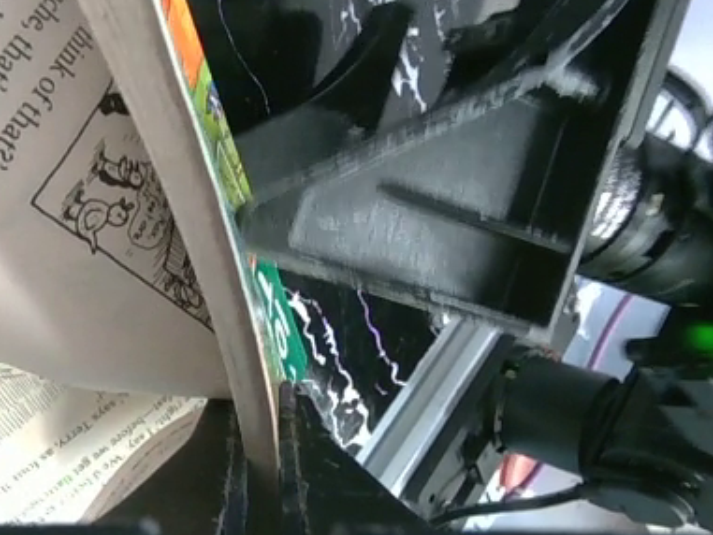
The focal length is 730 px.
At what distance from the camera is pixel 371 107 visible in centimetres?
27.5

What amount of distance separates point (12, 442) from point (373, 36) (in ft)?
0.619

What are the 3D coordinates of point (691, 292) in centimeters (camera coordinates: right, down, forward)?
(12.2, 1.0, 28.0)

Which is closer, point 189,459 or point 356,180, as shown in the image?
point 189,459

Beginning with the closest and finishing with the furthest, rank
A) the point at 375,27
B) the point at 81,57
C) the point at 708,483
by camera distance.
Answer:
the point at 81,57
the point at 375,27
the point at 708,483

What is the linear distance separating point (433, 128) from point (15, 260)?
10.2 cm

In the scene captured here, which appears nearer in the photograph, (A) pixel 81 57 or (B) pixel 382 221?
(A) pixel 81 57

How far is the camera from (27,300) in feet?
0.545

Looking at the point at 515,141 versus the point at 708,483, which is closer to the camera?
the point at 515,141

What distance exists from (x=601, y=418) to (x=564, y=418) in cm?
2.1

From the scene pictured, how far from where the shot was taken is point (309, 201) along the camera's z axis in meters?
0.165

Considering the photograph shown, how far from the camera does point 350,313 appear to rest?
0.342 metres

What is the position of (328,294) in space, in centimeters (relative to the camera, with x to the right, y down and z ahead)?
(-1.3, 1.2, 32.7)

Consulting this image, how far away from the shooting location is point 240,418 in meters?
0.113

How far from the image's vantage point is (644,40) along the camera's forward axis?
7.11 inches

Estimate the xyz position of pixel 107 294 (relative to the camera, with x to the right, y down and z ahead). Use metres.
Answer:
(-0.059, 0.006, 0.167)

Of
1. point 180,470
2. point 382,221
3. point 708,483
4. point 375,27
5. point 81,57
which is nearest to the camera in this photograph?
point 180,470

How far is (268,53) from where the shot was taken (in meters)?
0.272

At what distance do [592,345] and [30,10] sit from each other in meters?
0.509

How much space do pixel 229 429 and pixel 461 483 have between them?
1.211 ft

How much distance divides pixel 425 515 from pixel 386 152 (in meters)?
0.108

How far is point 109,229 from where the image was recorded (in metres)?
0.163

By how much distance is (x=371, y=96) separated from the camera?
0.275 meters
